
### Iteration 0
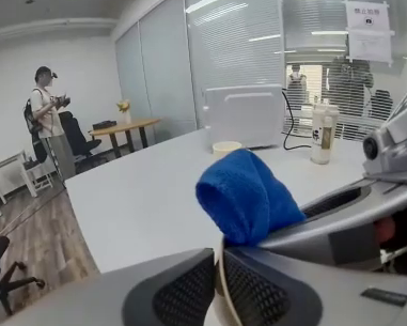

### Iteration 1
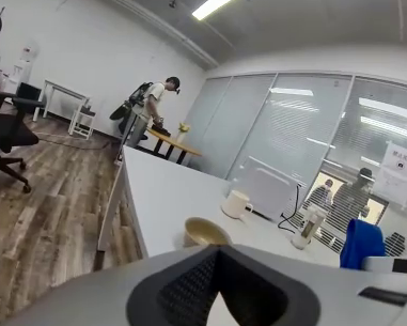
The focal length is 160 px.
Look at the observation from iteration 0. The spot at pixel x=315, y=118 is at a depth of 43.9 cm.
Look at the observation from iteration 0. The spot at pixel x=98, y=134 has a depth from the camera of 178.5 cm.
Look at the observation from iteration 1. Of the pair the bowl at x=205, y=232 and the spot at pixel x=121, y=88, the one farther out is the spot at pixel x=121, y=88.
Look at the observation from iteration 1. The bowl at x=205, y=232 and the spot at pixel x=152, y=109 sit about 223.8 cm from each other.
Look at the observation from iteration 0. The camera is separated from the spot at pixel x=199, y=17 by 148.0 cm.
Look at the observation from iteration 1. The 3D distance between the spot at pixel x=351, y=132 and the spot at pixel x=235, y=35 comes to 327.6 cm.
